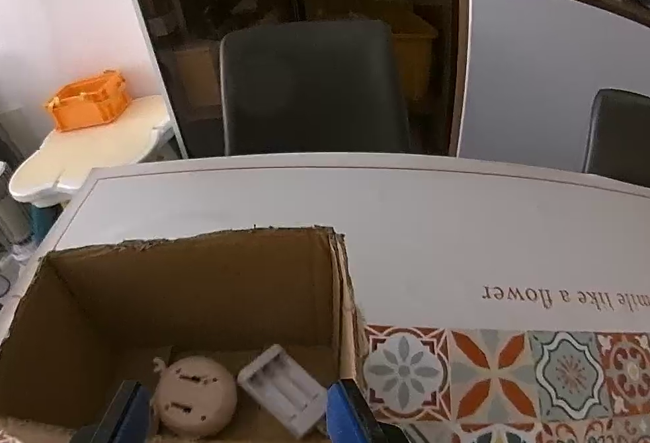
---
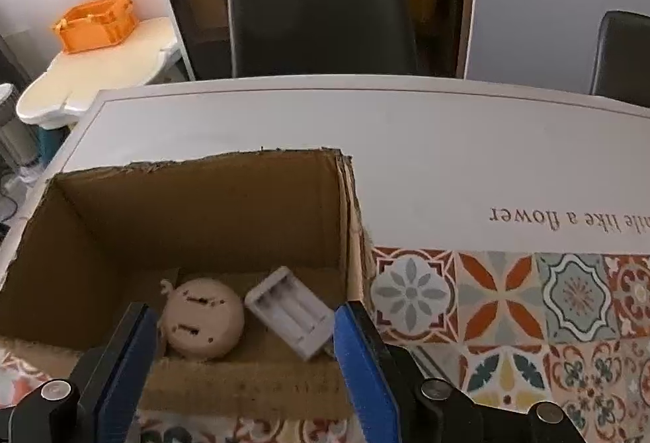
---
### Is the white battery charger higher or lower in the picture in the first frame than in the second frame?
lower

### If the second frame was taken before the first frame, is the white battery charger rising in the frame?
no

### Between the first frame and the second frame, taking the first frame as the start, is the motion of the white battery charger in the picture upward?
yes

